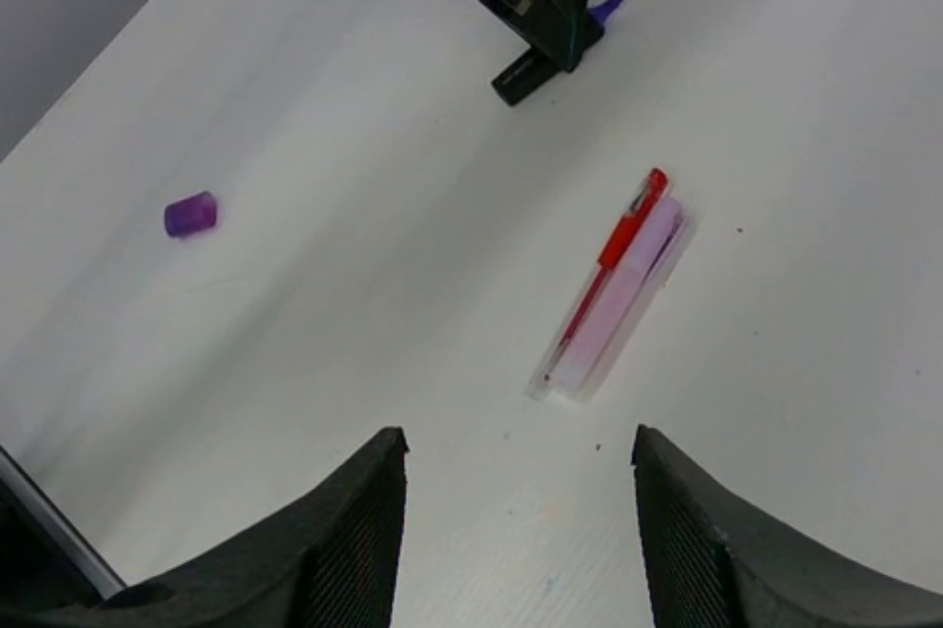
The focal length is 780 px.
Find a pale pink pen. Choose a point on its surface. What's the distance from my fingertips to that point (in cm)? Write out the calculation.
Where the fingertips would meet: at (517, 449), depth ≈ 14.9 cm
Pale pink pen: at (621, 290), depth ≈ 40.2 cm
Forward = object depth - fingertip depth = 40.2 - 14.9 = 25.3 cm
Right of the fingertips ≈ 5.0 cm
Down from the fingertips ≈ -4.7 cm
Total distance = sqrt(forward^2 + right^2 + down^2) = sqrt(25.3^2 + 5.0^2 + (-4.7)^2) = 26.2 cm
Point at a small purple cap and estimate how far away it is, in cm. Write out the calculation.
Position in the image: (189, 214)
Edges: (166, 225), (216, 206)
Size in pixels = sqrt((216 - 166)^2 + (225 - 206)^2) = 53 px
Physical size ≈ 3.6 cm
Depth = focal length * physical size / size in pixels = 780 * 3.6 / 53 = 53.0 cm
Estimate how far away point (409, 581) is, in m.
0.383
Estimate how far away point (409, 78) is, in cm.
52.1
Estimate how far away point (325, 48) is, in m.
0.555
